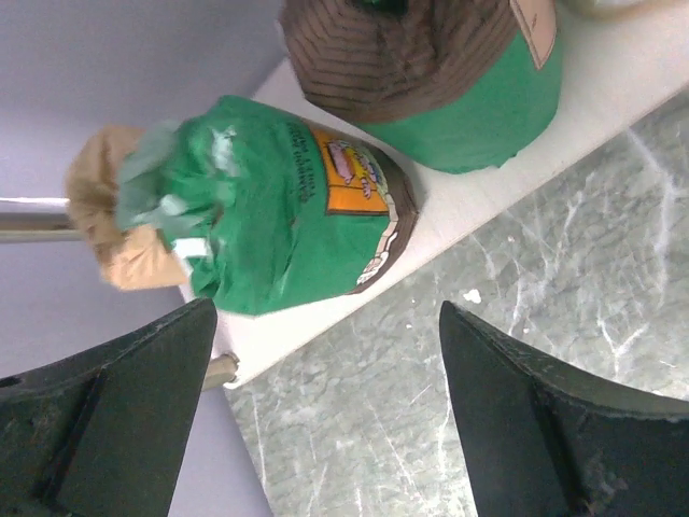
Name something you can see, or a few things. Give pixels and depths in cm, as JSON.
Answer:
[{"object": "shelf", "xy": [603, 65], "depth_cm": 22.8}, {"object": "table", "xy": [420, 366], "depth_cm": 36.7}, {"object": "metal leg", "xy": [32, 220], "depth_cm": 32.4}, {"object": "tan roll", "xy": [102, 215], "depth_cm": 26.8}, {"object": "green-wrapped roll", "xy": [291, 215], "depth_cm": 18.8}]

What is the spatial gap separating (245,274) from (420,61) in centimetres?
11.1

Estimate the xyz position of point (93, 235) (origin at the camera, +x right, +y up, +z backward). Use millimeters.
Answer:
(-164, 17, -274)

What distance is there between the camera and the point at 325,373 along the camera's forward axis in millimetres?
421

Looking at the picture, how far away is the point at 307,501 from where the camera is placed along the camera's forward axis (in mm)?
446

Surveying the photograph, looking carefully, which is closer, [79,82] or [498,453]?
[498,453]

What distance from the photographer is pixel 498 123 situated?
0.203 metres

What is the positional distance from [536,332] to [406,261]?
114 mm

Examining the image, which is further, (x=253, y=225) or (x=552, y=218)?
(x=552, y=218)

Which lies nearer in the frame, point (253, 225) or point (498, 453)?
point (498, 453)

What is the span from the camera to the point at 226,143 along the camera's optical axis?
0.174m

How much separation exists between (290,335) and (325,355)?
0.247 ft

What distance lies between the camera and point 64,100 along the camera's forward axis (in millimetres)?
368

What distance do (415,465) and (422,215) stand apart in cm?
23.1

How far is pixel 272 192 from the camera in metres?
0.181

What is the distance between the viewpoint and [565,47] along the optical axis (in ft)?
0.777

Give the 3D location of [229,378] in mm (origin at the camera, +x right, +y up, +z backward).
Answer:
(-105, -108, -389)

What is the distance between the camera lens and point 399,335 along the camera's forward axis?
1.230 ft
